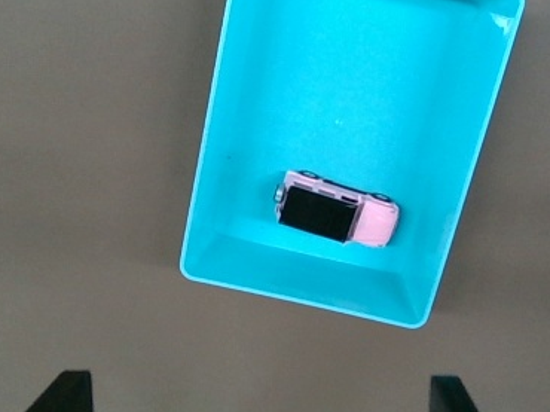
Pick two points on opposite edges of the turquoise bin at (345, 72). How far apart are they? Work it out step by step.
Actual size ~ 23.8 cm
Opposite edges: (208, 98), (478, 159)
Size in pixels = sqrt((478 - 208)**2 + (159 - 98)**2) = 277 px
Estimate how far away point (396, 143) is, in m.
0.594
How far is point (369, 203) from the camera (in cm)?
58.3
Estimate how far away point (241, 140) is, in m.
0.601
